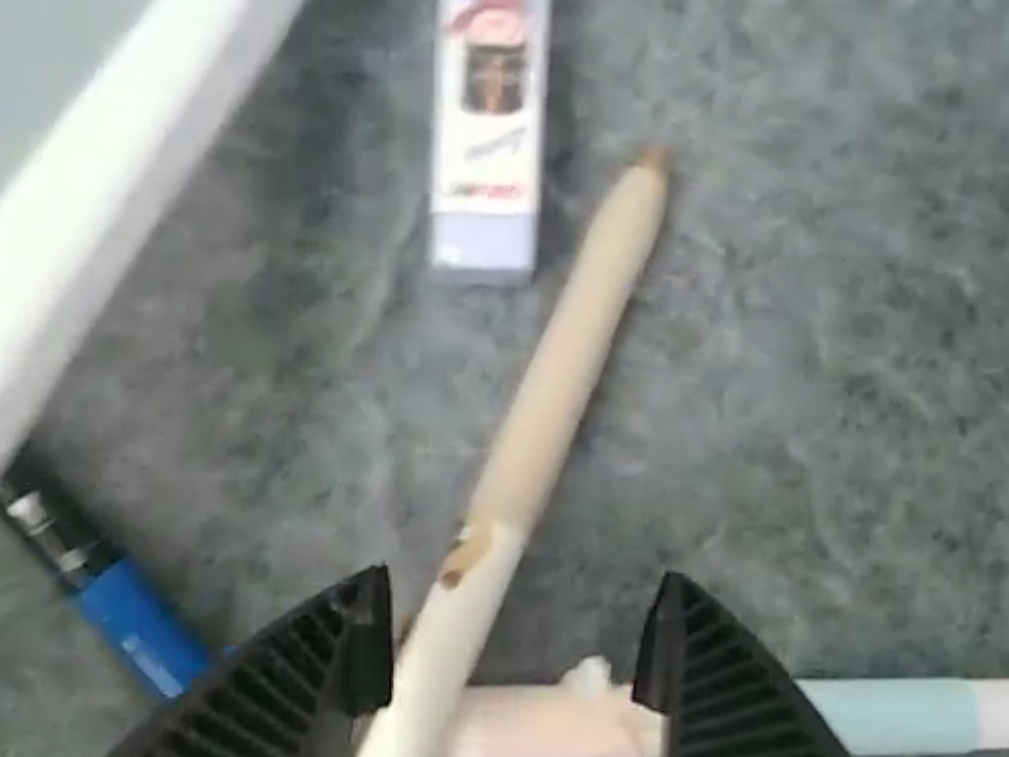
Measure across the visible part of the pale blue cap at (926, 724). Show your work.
True size ≈ 1.3 cm
Endpoints: (926, 679), (926, 753)
Size in pixels = 753 - 679 = 74 px
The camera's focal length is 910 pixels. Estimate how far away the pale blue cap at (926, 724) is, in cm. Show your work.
Depth = focal length * true size / size in pixels = 910 * 1.3 / 74 = 16.0 cm
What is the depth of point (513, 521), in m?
0.161
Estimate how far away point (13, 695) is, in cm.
17.0
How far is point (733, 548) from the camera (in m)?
0.172
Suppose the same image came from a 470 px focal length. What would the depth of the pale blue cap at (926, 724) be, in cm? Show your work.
Depth = focal length * true size / size in pixels = 470 * 1.3 / 74 = 8.3 cm
